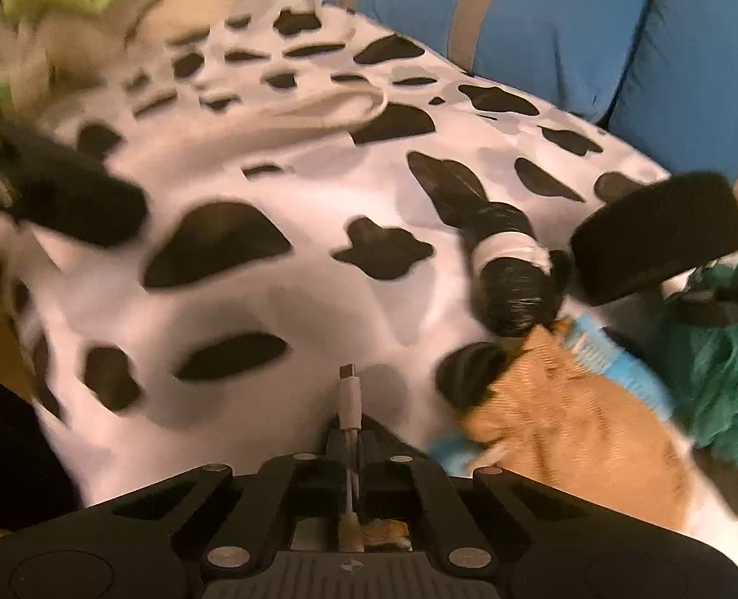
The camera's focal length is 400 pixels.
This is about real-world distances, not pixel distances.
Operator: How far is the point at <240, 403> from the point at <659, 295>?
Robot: about 278 mm
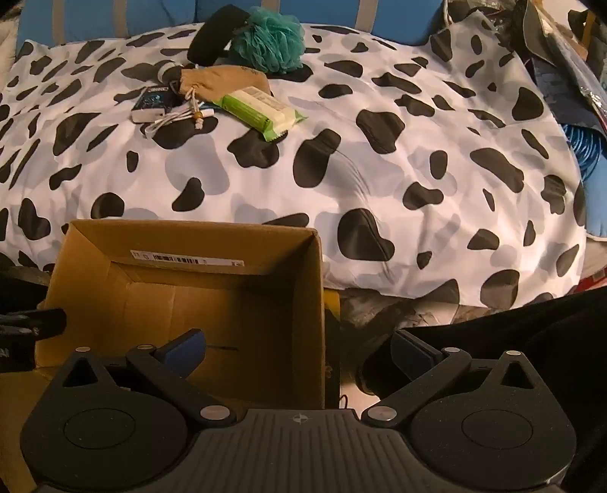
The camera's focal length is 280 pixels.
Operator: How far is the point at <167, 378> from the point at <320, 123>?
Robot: about 335 mm
